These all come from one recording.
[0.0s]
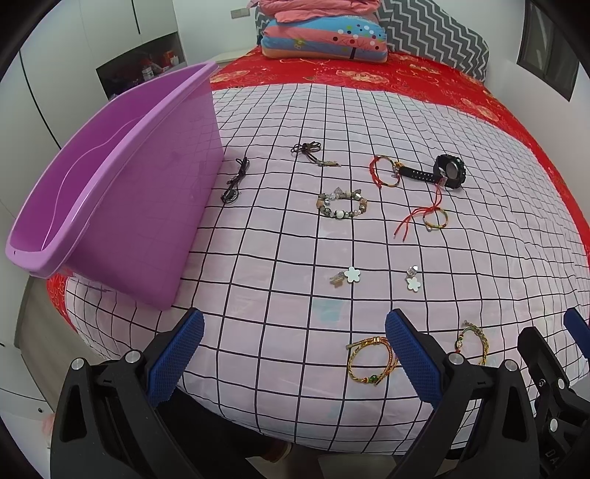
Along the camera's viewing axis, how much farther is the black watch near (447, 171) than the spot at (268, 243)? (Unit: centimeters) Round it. The additional distance from the camera to the black watch near (447, 171), beyond the spot at (268, 243), is 6cm.
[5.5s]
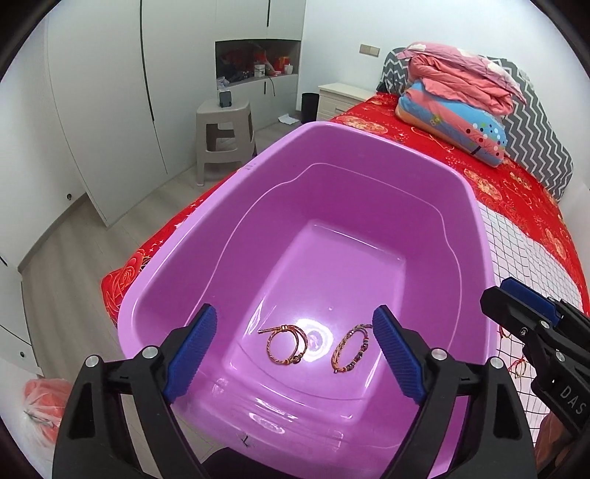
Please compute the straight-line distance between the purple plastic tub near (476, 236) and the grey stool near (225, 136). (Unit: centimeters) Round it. The vector from the purple plastic tub near (476, 236) to the grey stool near (225, 136) has a length of 139cm.
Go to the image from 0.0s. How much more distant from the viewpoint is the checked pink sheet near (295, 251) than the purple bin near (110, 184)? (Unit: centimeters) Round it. Taking the purple bin near (110, 184) as the reference, the checked pink sheet near (295, 251) is farther away by 17cm.
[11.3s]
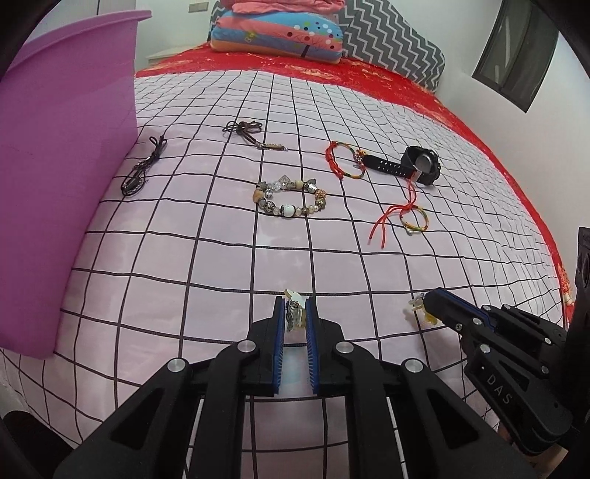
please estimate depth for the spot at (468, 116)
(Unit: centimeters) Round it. The camera depth at the spot at (468, 116) is 123cm.
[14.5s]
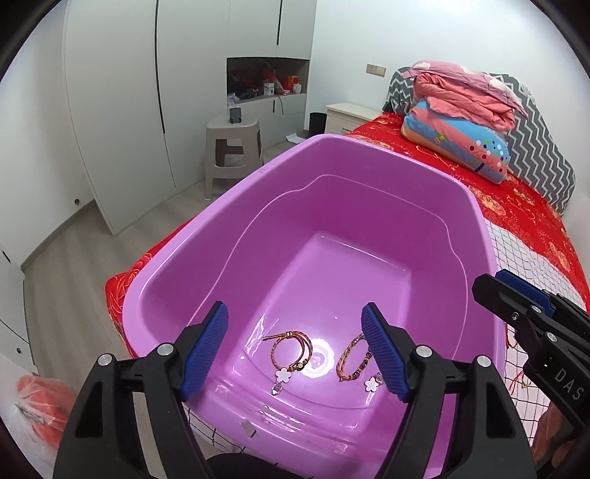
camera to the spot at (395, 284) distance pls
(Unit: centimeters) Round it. The distance between the camera and the spot at (395, 284) comes out to 36cm.
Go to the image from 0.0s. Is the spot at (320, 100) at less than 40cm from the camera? no
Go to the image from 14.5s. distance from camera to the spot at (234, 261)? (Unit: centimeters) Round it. The z-distance from the camera to the spot at (234, 261) is 22cm.
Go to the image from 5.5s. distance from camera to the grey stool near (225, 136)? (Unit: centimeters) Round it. The estimated depth of the grey stool near (225, 136) from the camera is 123cm.
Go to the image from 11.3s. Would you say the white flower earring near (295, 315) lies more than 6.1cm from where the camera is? yes
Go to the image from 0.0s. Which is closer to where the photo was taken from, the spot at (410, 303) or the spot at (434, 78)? The nearer to the camera, of the spot at (410, 303) and the spot at (434, 78), is the spot at (410, 303).
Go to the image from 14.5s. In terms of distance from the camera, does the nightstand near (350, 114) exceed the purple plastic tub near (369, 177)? yes
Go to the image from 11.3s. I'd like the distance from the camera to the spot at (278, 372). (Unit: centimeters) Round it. Seen from the camera, the spot at (278, 372) lies at a depth of 7cm.
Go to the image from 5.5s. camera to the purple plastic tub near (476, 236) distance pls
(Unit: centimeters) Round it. Along the camera's viewing axis, the purple plastic tub near (476, 236) is 18cm out.
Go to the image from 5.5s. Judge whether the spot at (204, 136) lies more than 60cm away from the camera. yes
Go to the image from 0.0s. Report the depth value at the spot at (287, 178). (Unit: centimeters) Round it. As far as I can tell, the spot at (287, 178) is 35cm from the camera.
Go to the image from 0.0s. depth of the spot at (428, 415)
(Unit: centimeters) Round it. The spot at (428, 415) appears at a camera distance of 17cm.
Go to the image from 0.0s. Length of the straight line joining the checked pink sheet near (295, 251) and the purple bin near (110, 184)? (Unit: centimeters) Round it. Straight-line distance, the checked pink sheet near (295, 251) to the purple bin near (110, 184): 22cm.
